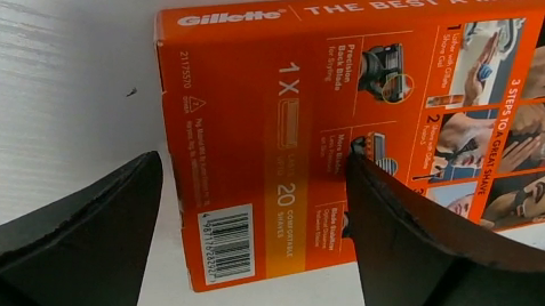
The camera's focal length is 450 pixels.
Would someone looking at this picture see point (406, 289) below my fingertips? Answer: yes
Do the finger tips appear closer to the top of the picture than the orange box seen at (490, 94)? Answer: no
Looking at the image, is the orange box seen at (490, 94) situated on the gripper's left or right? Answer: right
